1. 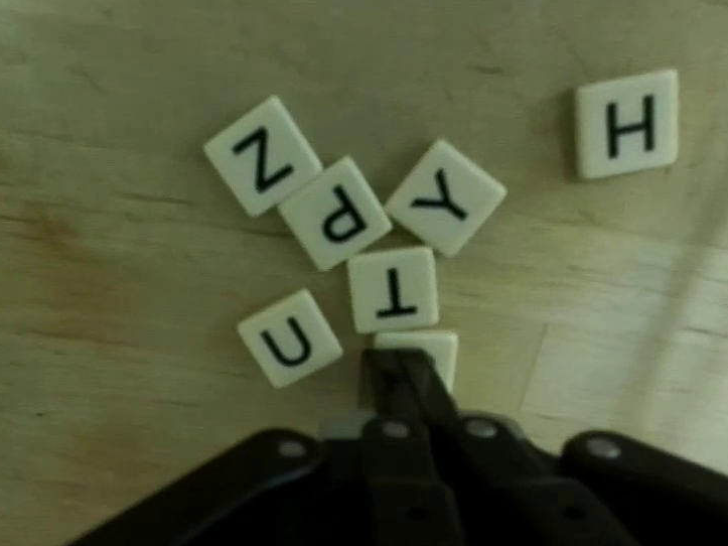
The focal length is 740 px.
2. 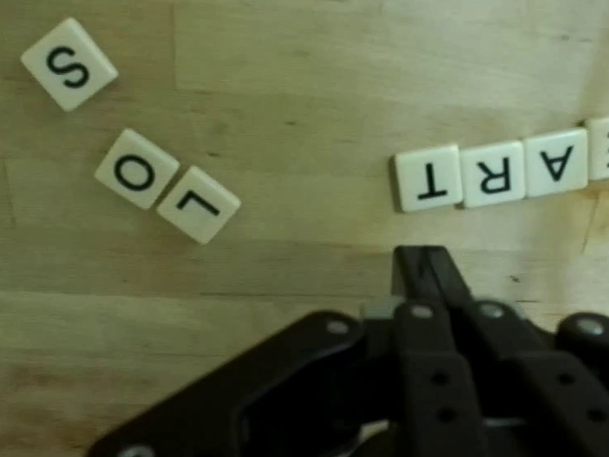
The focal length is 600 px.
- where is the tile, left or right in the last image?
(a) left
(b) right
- a
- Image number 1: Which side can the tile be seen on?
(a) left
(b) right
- b
